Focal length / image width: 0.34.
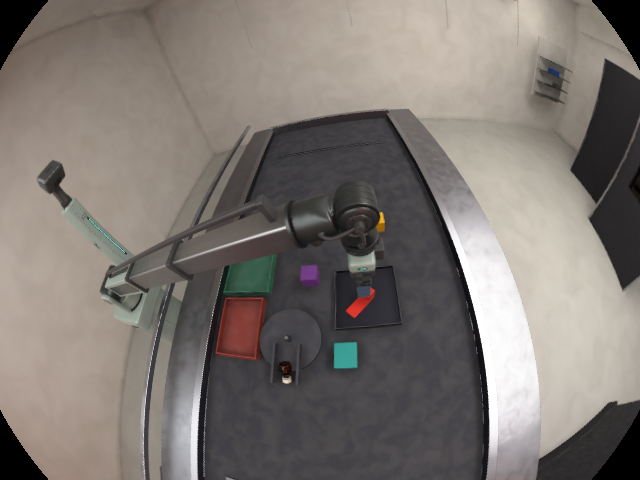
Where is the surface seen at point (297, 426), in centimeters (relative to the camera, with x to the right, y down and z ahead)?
(-6.0, 50.1, 43.4)

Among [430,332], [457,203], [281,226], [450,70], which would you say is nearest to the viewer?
[281,226]

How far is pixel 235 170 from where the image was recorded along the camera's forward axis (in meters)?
1.306

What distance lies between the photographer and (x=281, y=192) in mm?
1012

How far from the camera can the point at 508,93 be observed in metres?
2.135

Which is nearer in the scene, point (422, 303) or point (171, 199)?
point (422, 303)

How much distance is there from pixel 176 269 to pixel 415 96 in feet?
11.946

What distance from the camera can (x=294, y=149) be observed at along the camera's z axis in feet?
4.103

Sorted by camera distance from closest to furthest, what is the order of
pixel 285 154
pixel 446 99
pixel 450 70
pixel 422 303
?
1. pixel 422 303
2. pixel 285 154
3. pixel 450 70
4. pixel 446 99

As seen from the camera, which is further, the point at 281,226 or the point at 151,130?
the point at 151,130

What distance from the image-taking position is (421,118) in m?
2.912

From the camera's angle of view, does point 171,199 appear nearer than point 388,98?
Yes

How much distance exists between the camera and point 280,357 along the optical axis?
55.2 cm

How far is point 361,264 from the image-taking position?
38.3cm

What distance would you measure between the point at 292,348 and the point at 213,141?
3909mm

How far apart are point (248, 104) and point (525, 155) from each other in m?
4.296

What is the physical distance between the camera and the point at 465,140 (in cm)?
237.6

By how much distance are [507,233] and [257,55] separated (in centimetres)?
367.3

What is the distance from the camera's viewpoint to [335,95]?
2.748 m

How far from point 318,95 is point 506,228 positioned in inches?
116.61

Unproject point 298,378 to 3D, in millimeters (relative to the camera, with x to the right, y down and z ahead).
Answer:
(-56, 362, 490)

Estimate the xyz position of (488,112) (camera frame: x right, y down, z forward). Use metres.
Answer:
(2.950, -2.232, 2.547)

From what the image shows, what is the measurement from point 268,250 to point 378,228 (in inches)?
18.79
